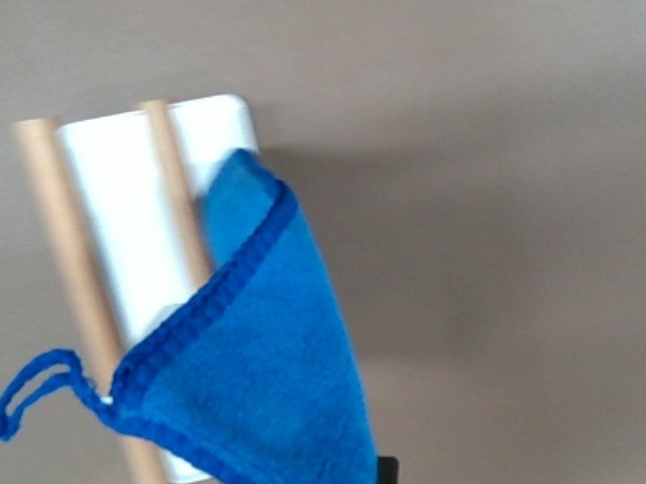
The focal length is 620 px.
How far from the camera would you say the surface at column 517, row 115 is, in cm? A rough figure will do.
~39 cm
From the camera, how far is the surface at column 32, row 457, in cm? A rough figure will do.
~41 cm
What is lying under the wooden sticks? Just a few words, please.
a white, flat object with rounded corners
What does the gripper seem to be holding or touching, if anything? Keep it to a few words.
apparently a blue cloth
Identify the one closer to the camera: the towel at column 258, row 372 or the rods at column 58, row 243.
The towel
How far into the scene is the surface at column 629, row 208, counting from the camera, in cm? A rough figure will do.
~40 cm
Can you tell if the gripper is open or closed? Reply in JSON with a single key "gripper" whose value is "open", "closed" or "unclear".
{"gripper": "unclear"}
